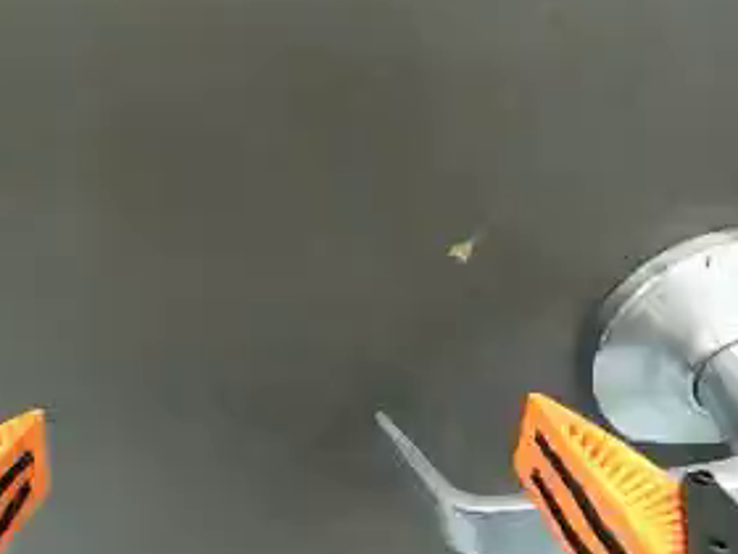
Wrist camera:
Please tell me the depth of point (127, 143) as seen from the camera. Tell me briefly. The distance between the lens and point (127, 143) is 19.2 centimeters.
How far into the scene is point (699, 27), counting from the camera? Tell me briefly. Point (699, 27) is at a depth of 19.3 centimeters.
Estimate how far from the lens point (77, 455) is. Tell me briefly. Point (77, 455) lies at roughly 24.6 centimeters from the camera.
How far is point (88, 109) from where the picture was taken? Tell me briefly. The image puts point (88, 109) at a depth of 18.6 centimeters.
